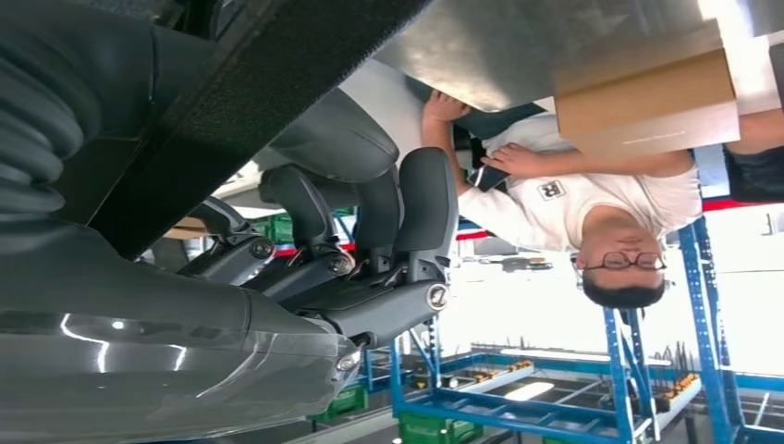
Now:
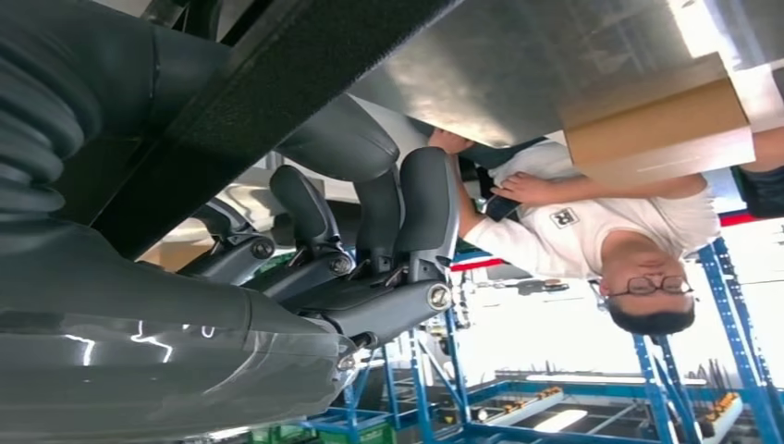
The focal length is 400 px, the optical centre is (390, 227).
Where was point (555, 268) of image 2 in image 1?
[536, 240]
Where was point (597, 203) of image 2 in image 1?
[585, 177]
